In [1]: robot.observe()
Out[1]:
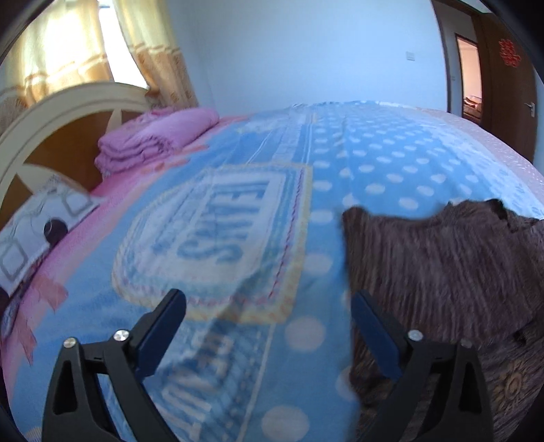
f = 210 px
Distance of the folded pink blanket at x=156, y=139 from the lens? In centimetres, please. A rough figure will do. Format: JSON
{"result_cm": 67}

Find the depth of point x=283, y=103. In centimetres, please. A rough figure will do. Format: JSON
{"result_cm": 184}

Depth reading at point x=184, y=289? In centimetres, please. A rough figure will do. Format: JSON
{"result_cm": 20}

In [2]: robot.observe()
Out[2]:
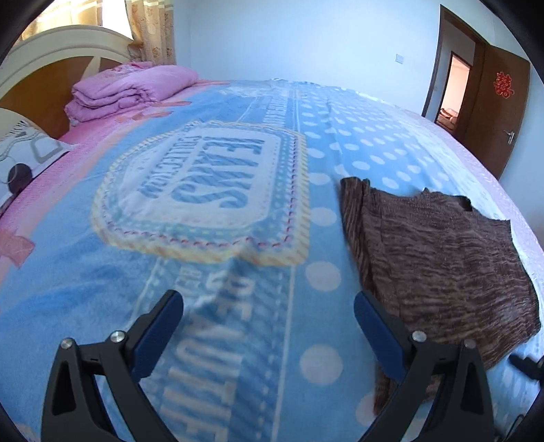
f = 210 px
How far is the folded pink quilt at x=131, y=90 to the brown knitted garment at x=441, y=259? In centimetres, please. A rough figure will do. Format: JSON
{"result_cm": 91}

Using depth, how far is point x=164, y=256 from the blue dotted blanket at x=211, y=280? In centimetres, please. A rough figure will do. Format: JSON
{"result_cm": 5}

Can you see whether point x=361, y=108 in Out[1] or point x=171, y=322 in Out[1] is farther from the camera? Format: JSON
{"result": "point x=361, y=108 in Out[1]"}

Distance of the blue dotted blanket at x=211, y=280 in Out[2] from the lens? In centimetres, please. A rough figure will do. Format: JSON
{"result_cm": 15}

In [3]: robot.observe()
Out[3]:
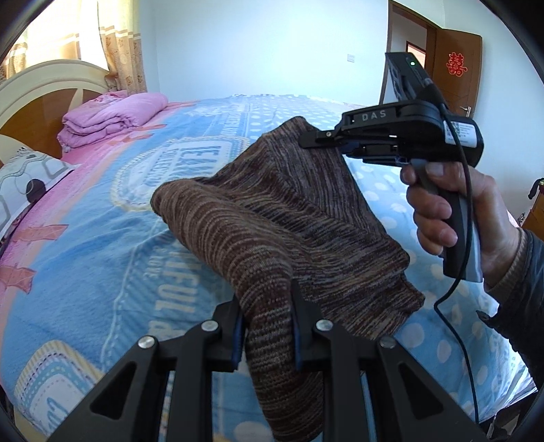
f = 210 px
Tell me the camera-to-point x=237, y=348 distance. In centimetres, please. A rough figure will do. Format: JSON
{"result_cm": 7}

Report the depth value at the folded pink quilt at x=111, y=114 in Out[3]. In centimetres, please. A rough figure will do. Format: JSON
{"result_cm": 62}

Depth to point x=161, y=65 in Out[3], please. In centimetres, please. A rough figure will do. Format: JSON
{"result_cm": 155}

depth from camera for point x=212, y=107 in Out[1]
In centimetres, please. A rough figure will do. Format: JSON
{"result_cm": 187}

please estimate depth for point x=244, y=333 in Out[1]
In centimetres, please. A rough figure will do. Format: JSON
{"result_cm": 15}

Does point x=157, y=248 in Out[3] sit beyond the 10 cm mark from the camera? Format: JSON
{"result": true}

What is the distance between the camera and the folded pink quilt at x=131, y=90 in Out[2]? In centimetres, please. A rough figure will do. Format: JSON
{"result_cm": 51}

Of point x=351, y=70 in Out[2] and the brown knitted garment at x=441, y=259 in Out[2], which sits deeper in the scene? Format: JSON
{"result": "point x=351, y=70 in Out[2]"}

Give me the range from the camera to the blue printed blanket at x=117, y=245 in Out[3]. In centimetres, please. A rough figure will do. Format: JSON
{"result_cm": 23}

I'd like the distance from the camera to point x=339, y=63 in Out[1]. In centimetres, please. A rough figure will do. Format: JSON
{"result_cm": 148}

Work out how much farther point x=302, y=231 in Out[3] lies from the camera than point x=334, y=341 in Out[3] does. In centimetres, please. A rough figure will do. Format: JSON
{"result_cm": 11}

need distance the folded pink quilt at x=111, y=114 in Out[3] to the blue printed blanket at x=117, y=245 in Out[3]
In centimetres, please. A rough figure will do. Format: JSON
{"result_cm": 78}

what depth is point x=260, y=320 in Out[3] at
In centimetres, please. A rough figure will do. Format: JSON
{"result_cm": 9}

